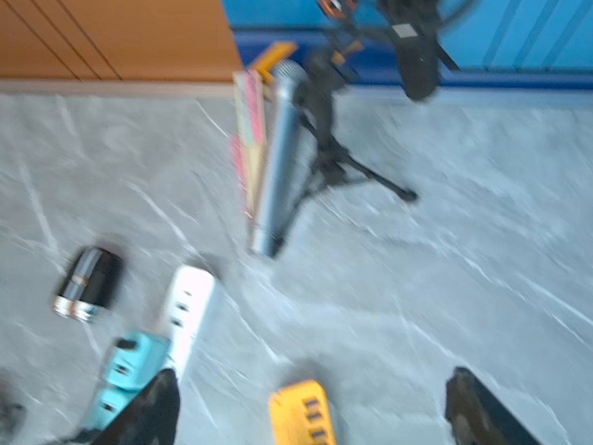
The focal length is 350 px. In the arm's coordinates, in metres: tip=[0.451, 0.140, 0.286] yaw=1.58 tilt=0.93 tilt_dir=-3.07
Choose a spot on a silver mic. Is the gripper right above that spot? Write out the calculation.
Silver mic: pixel (263, 241)
Where the gripper would land: (339, 380)
Gap right in the image: about -0.074 m
Gap up in the image: about 0.120 m
Image right, in the arm's axes = (cos(yaw), sin(yaw)) = (cos(1.58), sin(1.58)) = (-0.009, 1.000)
Image up, in the arm's axes = (-sin(yaw), cos(yaw)) = (-1.000, -0.009)
Move = gap right * image right + gap up * image up = -0.074 * (-0.009, 1.000) + 0.120 * (-1.000, -0.009) = (-0.119, -0.075) m
New position = tip + move = (0.451, 0.140) + (-0.119, -0.075) = (0.332, 0.065) m
Length of the move = sqrt((-0.119)^2 + (-0.075)^2) = 0.141 m
Lined up (within 0.02 m)? 0.141 >= 0.02, so no
